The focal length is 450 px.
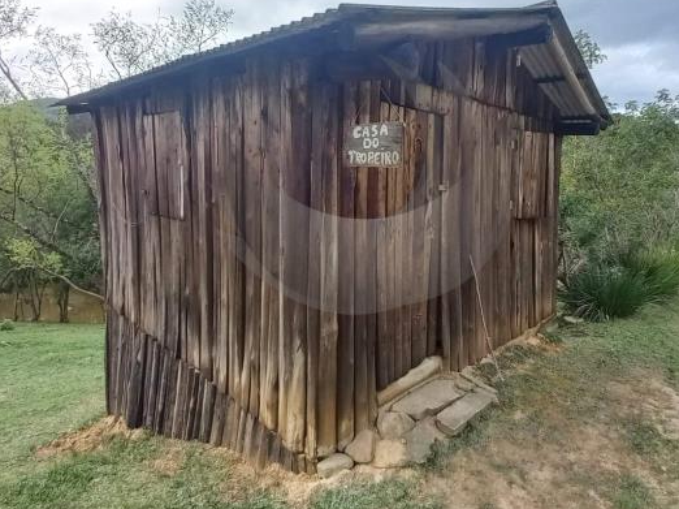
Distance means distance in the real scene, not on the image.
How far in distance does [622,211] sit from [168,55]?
14.7m

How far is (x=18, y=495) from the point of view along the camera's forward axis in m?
4.14

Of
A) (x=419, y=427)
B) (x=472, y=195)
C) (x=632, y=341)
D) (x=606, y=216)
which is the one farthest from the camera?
(x=606, y=216)

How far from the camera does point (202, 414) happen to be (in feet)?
14.6

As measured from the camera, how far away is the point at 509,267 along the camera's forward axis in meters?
5.51

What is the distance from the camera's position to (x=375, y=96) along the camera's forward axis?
3.23 m

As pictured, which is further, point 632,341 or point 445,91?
point 632,341

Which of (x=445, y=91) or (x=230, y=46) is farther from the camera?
(x=445, y=91)

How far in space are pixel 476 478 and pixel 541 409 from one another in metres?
1.30

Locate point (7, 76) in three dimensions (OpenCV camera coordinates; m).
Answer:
(-10.50, -5.69, 13.88)

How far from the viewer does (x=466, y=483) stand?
332cm

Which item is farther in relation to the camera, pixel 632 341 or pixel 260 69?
pixel 632 341

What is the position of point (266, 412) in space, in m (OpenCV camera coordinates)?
(-0.57, 1.22, 3.71)

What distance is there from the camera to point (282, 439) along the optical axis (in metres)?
3.60

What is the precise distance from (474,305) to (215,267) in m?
2.69

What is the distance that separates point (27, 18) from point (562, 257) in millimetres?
16778

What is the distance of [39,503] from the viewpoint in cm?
400

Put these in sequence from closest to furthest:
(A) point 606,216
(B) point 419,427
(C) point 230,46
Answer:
1. (C) point 230,46
2. (B) point 419,427
3. (A) point 606,216

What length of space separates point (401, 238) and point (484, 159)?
1.68 meters

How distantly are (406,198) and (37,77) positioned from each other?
15.9 m

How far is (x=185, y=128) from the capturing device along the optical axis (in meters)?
4.10

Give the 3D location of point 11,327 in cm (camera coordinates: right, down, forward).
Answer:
(-932, 199, 1328)

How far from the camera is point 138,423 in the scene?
5442 mm
